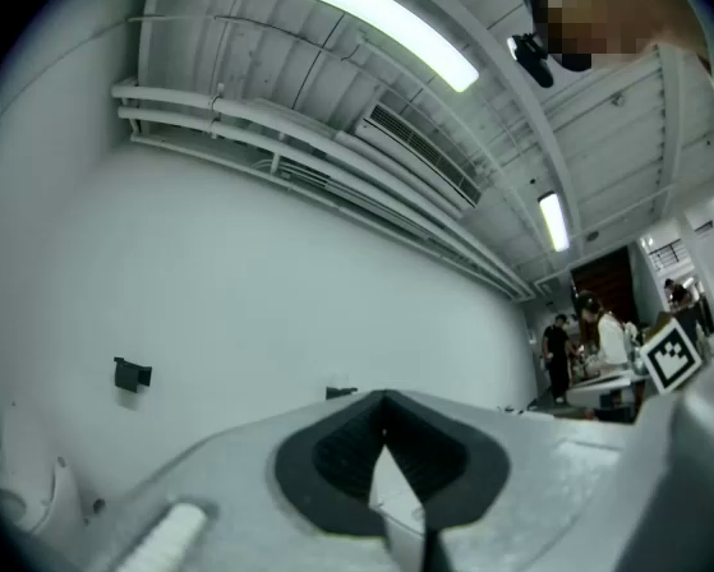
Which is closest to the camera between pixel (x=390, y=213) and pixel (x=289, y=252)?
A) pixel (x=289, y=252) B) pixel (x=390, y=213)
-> A) pixel (x=289, y=252)
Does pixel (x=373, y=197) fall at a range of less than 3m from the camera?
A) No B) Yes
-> B) Yes
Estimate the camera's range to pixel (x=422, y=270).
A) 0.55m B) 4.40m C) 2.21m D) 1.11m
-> C) 2.21m
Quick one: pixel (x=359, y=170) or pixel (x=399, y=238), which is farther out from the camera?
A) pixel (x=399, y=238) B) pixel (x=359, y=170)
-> A) pixel (x=399, y=238)
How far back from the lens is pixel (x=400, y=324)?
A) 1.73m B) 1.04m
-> A) 1.73m
